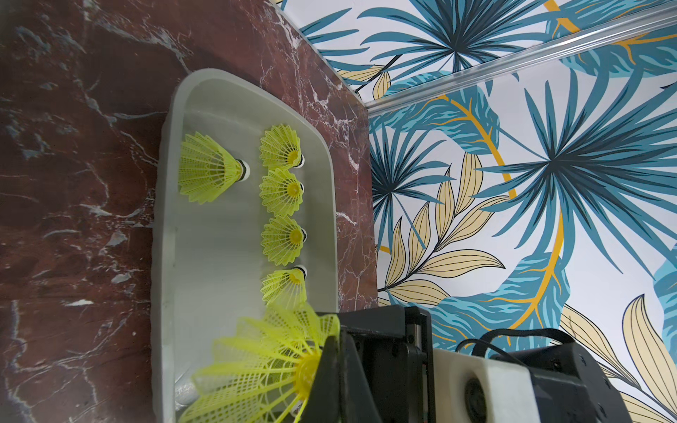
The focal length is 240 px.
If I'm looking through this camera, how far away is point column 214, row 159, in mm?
250
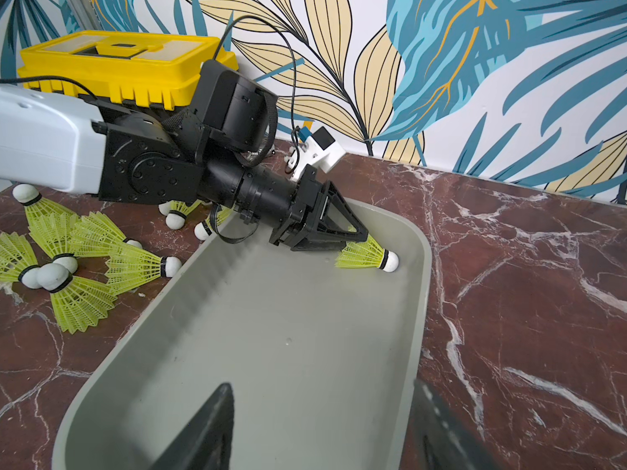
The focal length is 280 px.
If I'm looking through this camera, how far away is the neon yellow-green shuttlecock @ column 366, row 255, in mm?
361
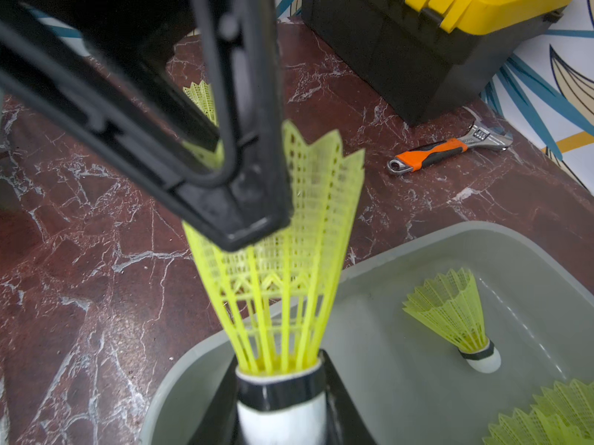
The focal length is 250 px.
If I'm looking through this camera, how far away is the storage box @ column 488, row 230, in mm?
243
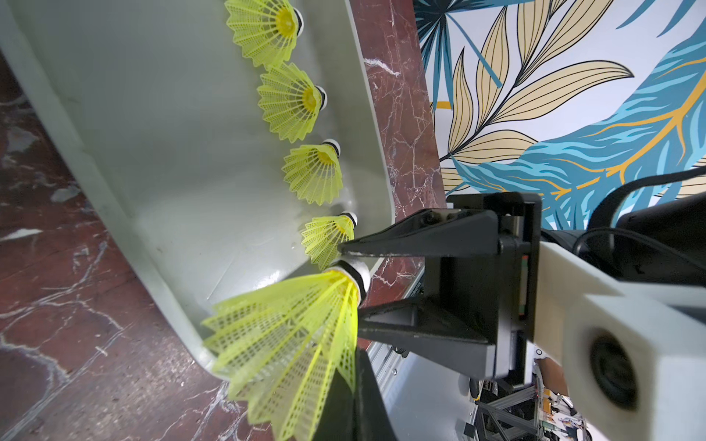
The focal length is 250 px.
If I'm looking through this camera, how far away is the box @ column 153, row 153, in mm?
181
